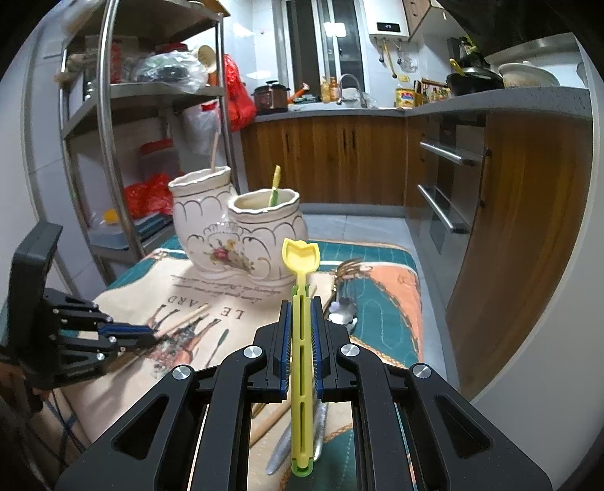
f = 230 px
Prompt: I'd like to know which is nearer the camera: point (249,215) or point (325,169).
Response: point (249,215)

Prompt: What depth does the camera see point (301,77) at (m)?
Response: 1.827

Prompt: Quick one: point (113,340) nearer the lens than point (342,337)? Yes or no?
Response: No.

Prompt: Let me know the depth of point (165,136). In m, please.
Response: 0.874

Prompt: How far back from the lens is point (428,177) (m)?
Response: 0.947

